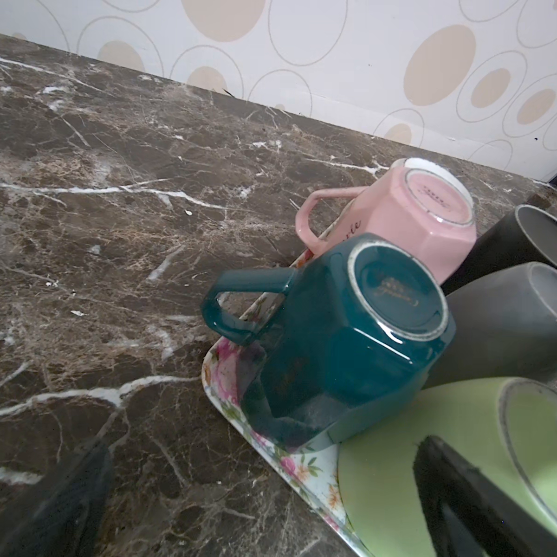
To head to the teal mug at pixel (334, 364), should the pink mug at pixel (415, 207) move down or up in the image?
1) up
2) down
2
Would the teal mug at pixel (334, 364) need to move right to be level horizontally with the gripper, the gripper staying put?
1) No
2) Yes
1
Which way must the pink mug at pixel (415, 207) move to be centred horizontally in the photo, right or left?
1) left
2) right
1
